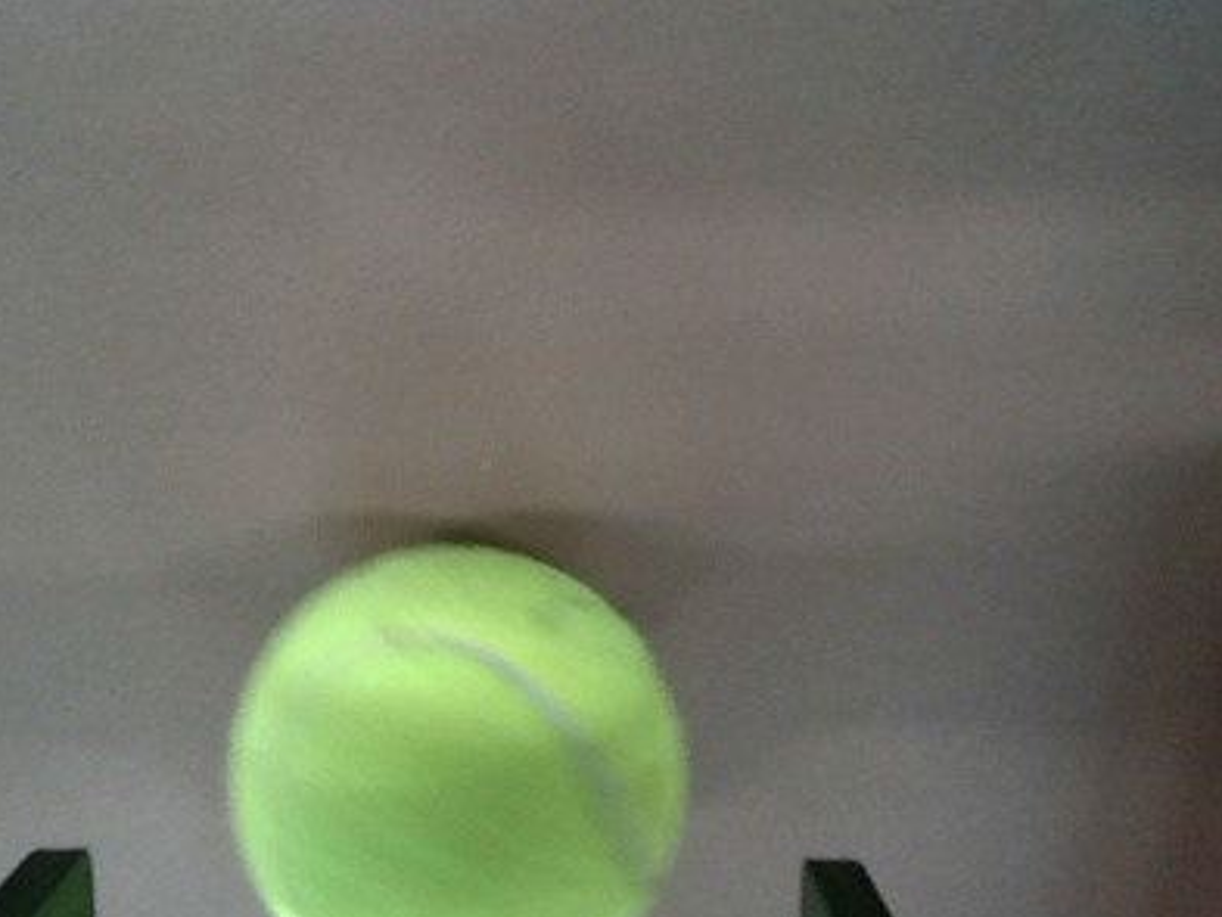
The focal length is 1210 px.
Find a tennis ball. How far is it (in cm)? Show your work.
Position in the image: (455, 775)
Opposite edges: (249, 673), (661, 879)
Size in the image = sqrt((661 - 249)^2 + (879 - 673)^2) = 461 px
Real size ≈ 7.0 cm
Distance from the camera = focal length * real size / size in the image = 1210 * 7.0 / 461 = 18.4 cm
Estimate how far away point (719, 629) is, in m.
0.207
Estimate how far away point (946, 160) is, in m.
0.167
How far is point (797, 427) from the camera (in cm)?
18.8
